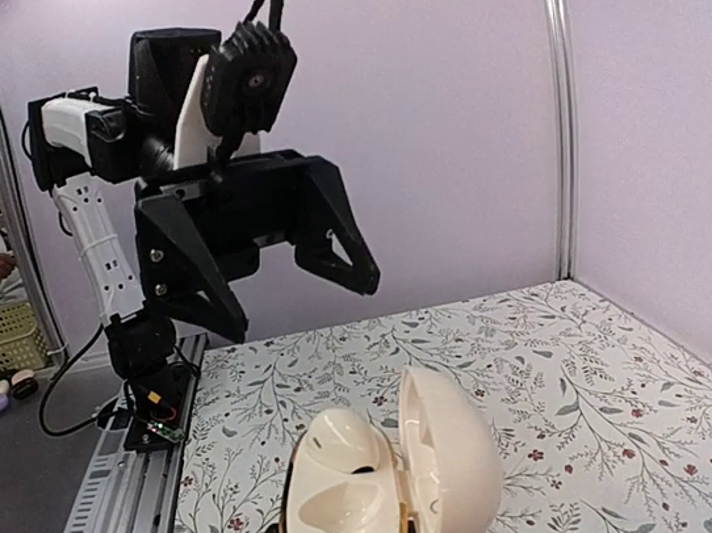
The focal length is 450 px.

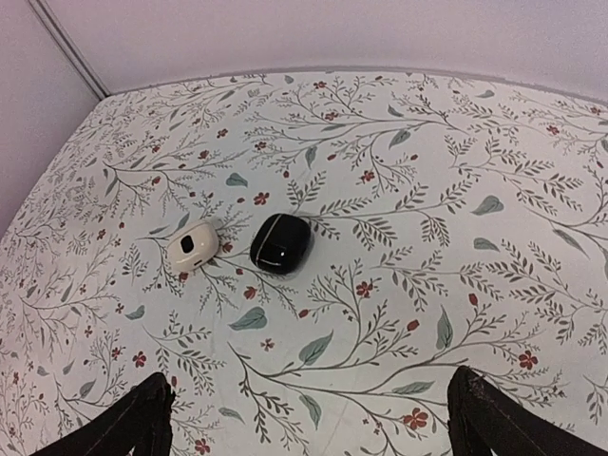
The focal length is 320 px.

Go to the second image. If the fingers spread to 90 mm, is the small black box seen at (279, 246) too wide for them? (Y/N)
N
